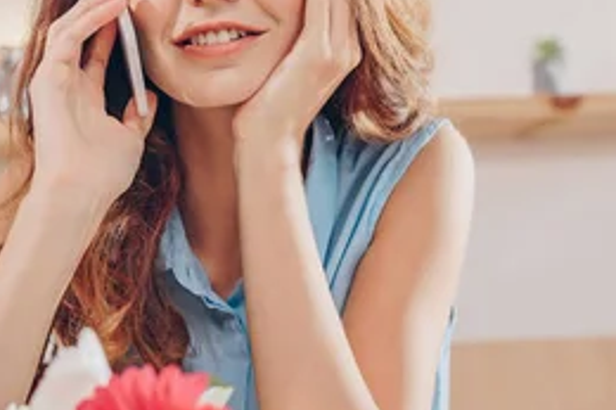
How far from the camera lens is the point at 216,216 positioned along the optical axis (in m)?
1.79

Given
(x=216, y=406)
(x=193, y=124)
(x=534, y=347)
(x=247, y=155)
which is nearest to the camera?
(x=216, y=406)

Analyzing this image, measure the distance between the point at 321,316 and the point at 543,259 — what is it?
214cm

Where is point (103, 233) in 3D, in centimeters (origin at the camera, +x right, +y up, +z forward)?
(-20, -3, 173)

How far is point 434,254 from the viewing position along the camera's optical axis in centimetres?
162

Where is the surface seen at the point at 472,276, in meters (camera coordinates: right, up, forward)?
(0.31, -0.13, 3.48)

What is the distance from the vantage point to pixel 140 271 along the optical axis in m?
1.70

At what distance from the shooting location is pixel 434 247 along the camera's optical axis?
1625 mm

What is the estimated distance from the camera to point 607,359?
3.10 metres

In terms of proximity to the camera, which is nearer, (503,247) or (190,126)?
(190,126)

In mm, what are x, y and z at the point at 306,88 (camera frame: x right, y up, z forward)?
(-1, 100, 1551)

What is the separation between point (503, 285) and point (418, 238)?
1.87m

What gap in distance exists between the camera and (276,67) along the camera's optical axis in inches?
62.3

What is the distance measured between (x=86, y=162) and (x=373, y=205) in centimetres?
28

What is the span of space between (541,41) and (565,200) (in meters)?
0.31

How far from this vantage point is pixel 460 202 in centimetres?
168

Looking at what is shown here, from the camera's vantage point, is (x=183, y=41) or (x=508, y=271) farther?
(x=508, y=271)

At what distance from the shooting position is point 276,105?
5.02 feet

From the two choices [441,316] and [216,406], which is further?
[441,316]

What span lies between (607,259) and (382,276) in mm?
1969

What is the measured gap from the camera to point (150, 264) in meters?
1.70

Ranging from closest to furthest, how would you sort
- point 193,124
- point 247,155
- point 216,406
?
point 216,406 < point 247,155 < point 193,124

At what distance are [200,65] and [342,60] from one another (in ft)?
0.41
